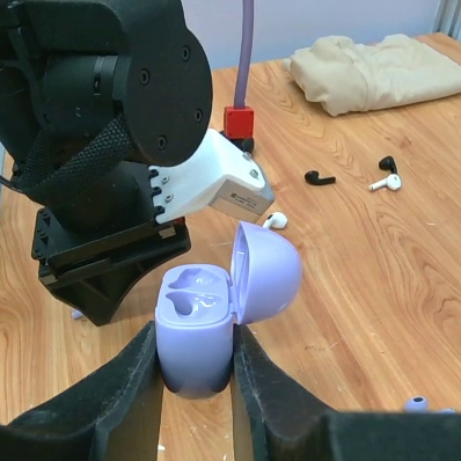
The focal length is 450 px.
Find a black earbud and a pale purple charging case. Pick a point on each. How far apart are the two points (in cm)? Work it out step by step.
Black earbud: pixel (312, 178), depth ≈ 47.6 cm
Pale purple charging case: pixel (202, 300), depth ≈ 12.4 cm
Offset in the image plane ≈ 15.0 cm
Depth offset = 47.6 - 12.4 = 35.2 cm
Total distance = √(offset in the image plane² + depth offset²) = √(15.0² + 35.2²) = 38.3 cm
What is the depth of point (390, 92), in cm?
56.5
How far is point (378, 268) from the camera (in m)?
0.392
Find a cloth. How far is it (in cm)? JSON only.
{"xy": [341, 74], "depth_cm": 55.2}
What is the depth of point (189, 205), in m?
0.271
